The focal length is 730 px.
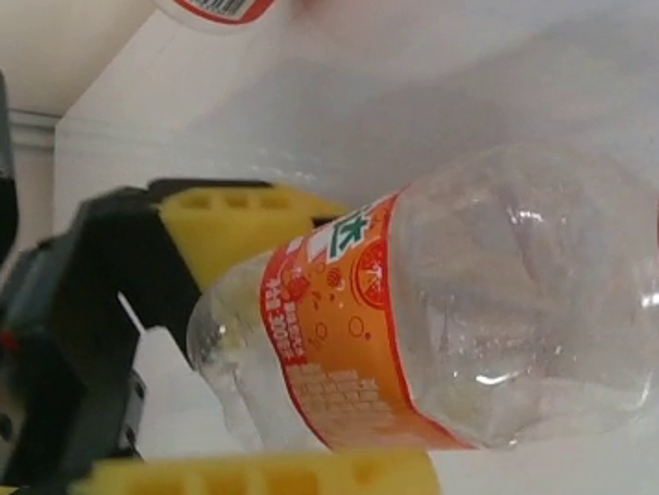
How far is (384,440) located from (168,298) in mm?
100

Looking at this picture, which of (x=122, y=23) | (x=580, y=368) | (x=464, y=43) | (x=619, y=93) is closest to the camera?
(x=580, y=368)

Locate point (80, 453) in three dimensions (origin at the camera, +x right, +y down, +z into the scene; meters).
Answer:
(-0.059, 0.049, 0.174)

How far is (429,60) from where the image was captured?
21.3 cm

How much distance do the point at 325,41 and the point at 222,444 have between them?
0.181 meters

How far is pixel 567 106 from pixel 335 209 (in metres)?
0.085

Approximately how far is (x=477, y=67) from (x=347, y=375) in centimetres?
9.3

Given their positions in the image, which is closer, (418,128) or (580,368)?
(580,368)

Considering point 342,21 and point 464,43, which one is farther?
point 342,21

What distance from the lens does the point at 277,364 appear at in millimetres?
172

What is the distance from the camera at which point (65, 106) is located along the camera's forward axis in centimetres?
66.8

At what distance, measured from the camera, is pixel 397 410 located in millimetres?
148

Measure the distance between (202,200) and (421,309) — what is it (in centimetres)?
10.9

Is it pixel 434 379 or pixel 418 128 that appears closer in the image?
pixel 434 379

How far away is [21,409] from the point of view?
17.2 centimetres

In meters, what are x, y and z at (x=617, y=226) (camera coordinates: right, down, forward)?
(0.052, -0.004, 0.129)

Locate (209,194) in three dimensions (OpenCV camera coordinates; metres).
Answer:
(-0.037, -0.016, 0.231)

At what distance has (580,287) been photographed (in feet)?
0.424

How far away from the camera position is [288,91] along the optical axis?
28.8 centimetres

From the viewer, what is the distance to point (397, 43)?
0.227 m

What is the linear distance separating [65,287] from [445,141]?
11.0cm

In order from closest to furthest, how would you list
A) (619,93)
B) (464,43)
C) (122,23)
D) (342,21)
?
(619,93) < (464,43) < (342,21) < (122,23)

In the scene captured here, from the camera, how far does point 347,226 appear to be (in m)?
0.161
